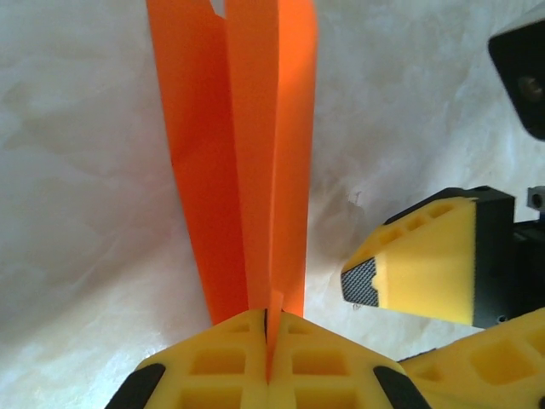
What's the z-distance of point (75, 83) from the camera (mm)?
approx. 104 mm
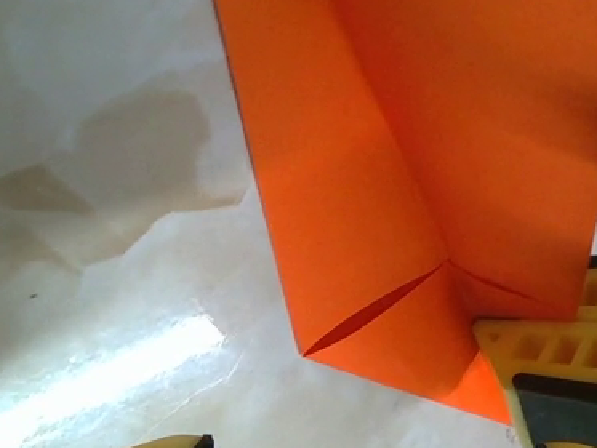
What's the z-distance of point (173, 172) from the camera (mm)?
approx. 124 mm
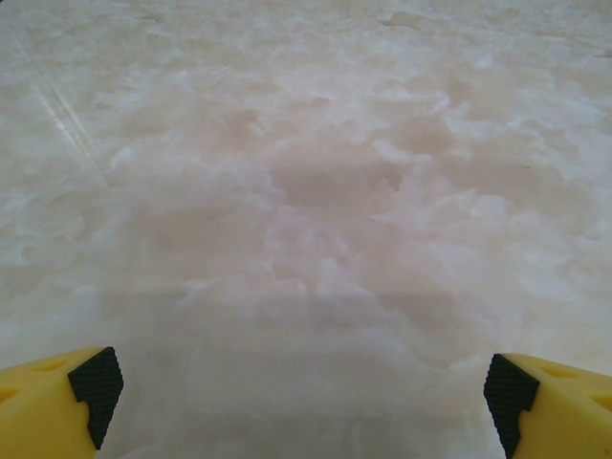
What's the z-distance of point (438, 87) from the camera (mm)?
approx. 255 mm
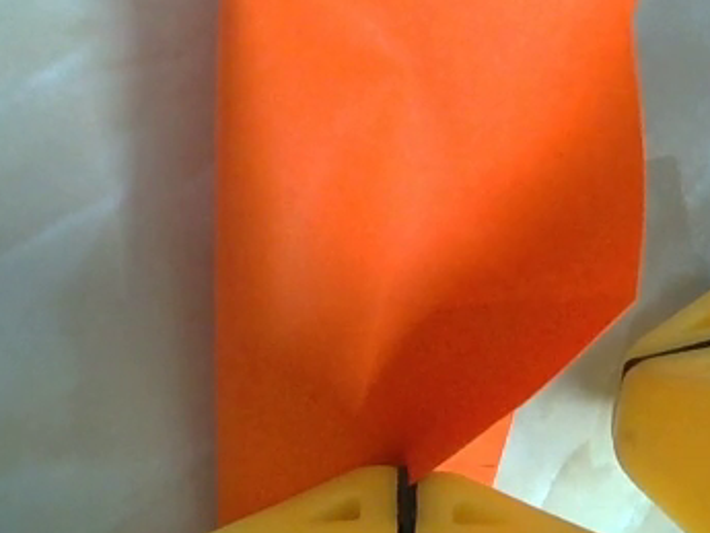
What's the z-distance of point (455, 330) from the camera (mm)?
approx. 94 mm
